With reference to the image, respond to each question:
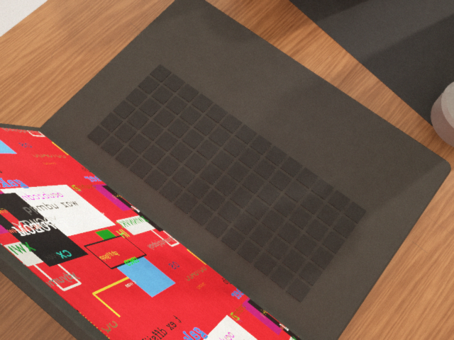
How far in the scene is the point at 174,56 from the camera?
1.898ft

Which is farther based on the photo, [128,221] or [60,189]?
[128,221]

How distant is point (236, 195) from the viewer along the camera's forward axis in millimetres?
519

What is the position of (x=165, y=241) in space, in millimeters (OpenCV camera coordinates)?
(-54, 63, 473)

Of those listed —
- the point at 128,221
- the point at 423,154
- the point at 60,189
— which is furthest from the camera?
the point at 423,154

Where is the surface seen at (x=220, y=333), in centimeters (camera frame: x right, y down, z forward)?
(-0.4, 11.6, 37.9)

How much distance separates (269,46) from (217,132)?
0.398 ft

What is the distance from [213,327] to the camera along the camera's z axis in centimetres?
38.0

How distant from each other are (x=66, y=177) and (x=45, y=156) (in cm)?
3.2

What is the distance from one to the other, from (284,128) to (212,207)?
0.113m

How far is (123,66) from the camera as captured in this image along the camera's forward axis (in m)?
0.571

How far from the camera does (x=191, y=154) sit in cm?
53.5

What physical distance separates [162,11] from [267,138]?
0.194m

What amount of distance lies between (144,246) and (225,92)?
205mm

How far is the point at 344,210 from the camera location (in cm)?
51.9

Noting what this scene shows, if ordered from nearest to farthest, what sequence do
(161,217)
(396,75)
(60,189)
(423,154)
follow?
(60,189) < (161,217) < (423,154) < (396,75)

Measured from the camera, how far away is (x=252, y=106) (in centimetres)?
55.9

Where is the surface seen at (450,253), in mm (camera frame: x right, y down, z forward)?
(216, 81, 519)

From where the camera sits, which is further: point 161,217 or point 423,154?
point 423,154

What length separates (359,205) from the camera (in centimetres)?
52.0

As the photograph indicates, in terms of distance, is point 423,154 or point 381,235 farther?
point 423,154

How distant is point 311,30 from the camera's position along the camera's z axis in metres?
0.614

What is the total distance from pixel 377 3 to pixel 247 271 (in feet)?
1.176
